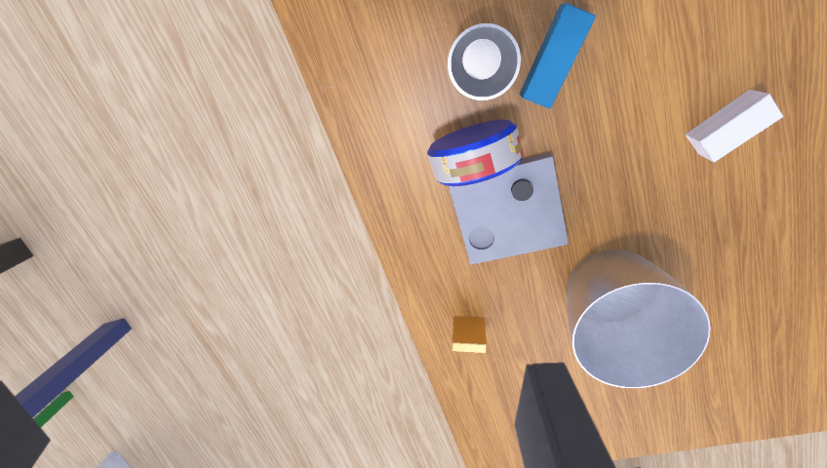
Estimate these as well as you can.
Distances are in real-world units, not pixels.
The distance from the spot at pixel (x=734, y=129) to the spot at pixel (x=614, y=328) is 24.1 cm.
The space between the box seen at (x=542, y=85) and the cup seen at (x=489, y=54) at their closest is 1.7 cm.
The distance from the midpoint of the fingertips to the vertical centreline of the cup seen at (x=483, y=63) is 6.9 cm.
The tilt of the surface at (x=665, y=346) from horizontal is 83 deg.
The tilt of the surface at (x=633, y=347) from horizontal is 81 deg.
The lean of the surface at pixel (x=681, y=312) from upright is 8 deg.
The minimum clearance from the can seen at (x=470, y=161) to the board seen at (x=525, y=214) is 1.2 cm.
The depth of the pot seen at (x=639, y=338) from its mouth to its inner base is 9.2 cm.
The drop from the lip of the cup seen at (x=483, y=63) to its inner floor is 4.9 cm.
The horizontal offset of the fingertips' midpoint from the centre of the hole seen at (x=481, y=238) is 14.9 cm.
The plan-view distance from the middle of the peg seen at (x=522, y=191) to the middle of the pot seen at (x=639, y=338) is 16.4 cm.
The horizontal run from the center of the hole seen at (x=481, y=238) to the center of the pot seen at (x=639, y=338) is 16.2 cm.
